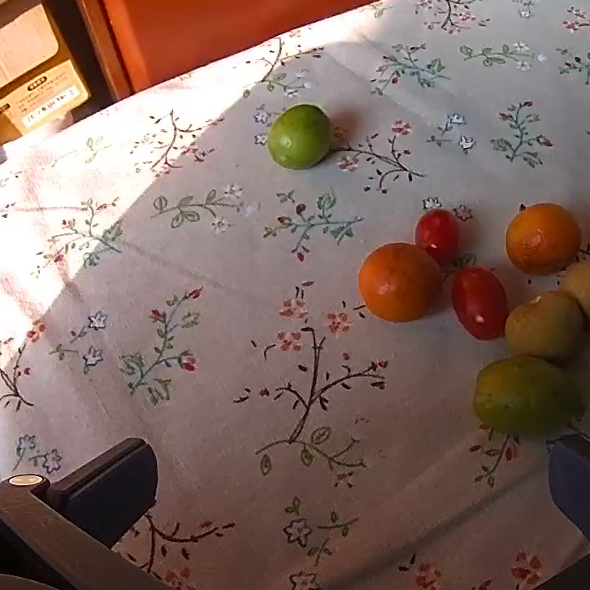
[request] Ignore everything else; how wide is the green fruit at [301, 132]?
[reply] 30mm.
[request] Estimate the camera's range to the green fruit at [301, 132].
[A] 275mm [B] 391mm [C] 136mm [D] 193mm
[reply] A
